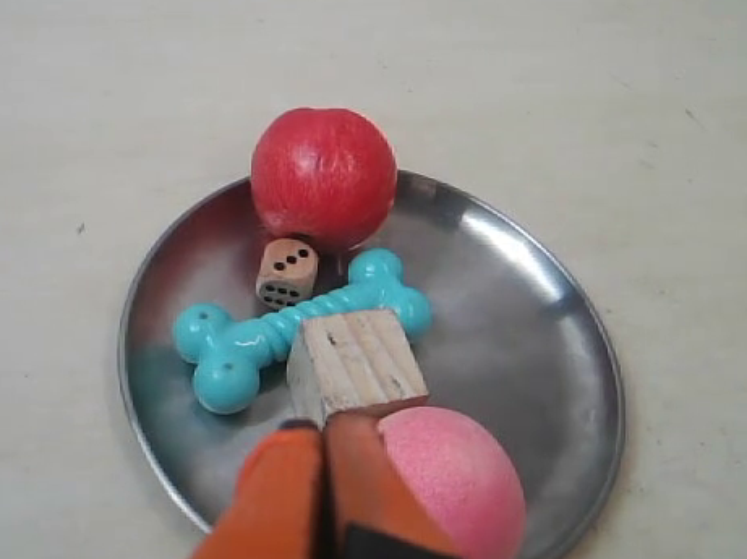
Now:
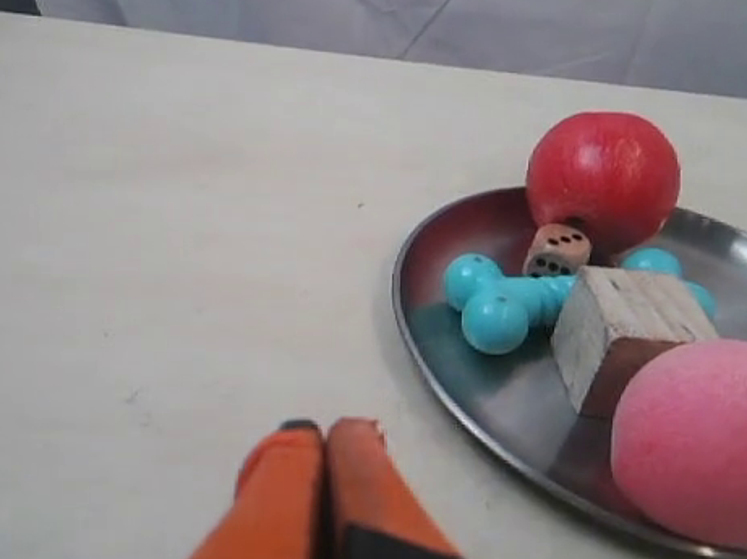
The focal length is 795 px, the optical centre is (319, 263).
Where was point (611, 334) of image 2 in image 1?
[327, 409]
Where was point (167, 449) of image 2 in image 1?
out of view
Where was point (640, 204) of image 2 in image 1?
[357, 216]
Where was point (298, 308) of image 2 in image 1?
[20, 400]
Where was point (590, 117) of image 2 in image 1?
[305, 118]
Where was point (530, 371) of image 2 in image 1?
[266, 418]
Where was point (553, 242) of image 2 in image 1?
[279, 266]
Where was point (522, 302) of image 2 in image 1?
[250, 356]
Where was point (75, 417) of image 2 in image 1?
out of view
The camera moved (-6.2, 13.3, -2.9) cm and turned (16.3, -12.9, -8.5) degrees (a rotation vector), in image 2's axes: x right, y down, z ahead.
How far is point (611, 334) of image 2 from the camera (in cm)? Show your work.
In image 1: (327, 409)
Lens distortion: small
With the camera's turn undone = (327, 409) rotated by (-16.3, 12.9, 8.5) degrees = (477, 685)
Shift in y = 685 - 334 = 351 px
Pixels from centre = 685 - 263 = 422 px
Depth = (focal length * move down - pixels from centre * move ahead) / shift = (795 * 13.3 - 422 * (-2.9)) / 351 = (10573.5 - (-1223.8)) / 351 = 11797.3 / 351 = 33.6 cm
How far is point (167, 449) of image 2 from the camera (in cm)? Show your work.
In image 1: out of view, so can't triangulate
Estimated depth ≈ 31.9 cm
